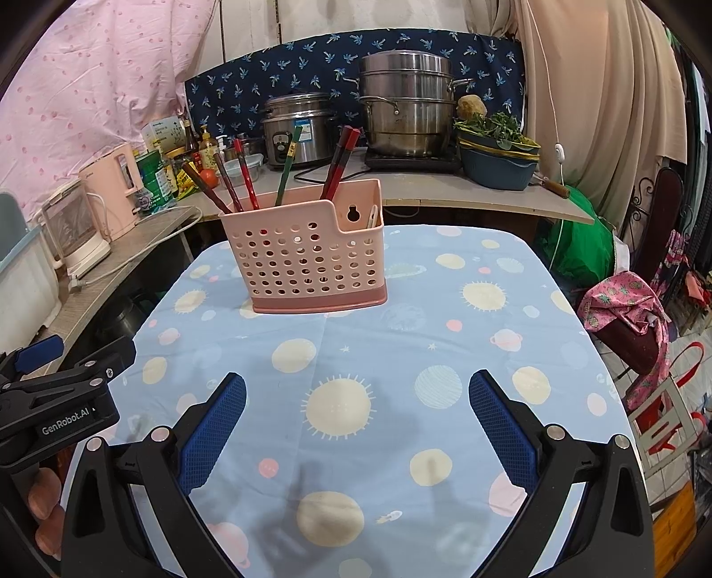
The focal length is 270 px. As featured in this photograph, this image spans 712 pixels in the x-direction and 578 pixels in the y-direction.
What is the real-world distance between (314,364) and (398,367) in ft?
0.293

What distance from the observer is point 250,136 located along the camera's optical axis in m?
1.030

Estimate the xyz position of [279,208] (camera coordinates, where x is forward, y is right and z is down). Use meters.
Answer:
(0.265, -0.081, -0.093)

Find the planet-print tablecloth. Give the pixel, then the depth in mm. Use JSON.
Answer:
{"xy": [401, 356], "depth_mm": 287}

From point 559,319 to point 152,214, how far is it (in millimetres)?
930

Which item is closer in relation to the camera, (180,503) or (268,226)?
(180,503)

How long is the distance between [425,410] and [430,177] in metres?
0.638

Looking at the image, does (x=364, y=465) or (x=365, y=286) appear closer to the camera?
(x=364, y=465)

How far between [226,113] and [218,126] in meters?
0.076

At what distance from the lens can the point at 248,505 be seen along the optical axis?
0.172 m

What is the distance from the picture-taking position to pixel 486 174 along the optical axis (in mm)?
604

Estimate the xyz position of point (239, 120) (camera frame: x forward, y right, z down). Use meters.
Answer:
(0.959, -0.531, -0.796)

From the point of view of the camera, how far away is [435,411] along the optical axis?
233 millimetres

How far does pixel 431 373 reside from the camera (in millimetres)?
266

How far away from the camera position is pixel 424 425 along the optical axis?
0.735 ft

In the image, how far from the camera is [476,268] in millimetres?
400

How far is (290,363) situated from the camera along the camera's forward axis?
0.962 feet

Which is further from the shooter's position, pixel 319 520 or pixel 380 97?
pixel 380 97
